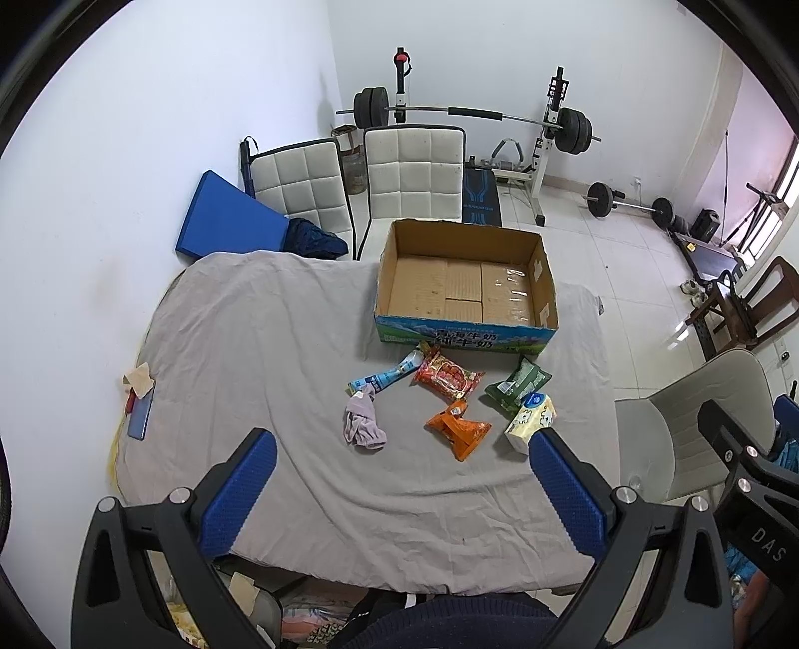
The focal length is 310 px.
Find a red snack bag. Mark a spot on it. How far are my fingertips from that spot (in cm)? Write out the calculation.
Where the fingertips would meet: pixel (402, 418), depth ≈ 13.1 cm
Red snack bag: pixel (439, 373), depth ≈ 55.3 cm
Ahead = object depth - fingertip depth = 55.3 - 13.1 = 42.2 cm
Right of the fingertips ≈ 6.8 cm
Down from the fingertips ≈ 2.8 cm
Straight-line distance = √(ahead² + right² + down²) = √(42.2² + 6.8² + 2.8²) = 42.8 cm
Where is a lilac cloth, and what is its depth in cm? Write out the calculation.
Location: (362, 429)
Edges: (354, 394), (368, 449)
Apparent size = √((368 - 354)² + (449 - 394)²) = 57 px
Real size ≈ 9.8 cm
Depth = focal length · real size / apparent size = 310 · 9.8 / 57 = 53.3 cm
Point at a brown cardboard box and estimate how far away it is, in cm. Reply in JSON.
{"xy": [453, 285], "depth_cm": 66.9}
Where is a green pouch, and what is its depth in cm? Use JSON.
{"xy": [528, 377], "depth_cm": 52.7}
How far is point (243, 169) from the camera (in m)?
0.942
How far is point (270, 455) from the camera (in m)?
0.113
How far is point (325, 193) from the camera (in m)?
1.097
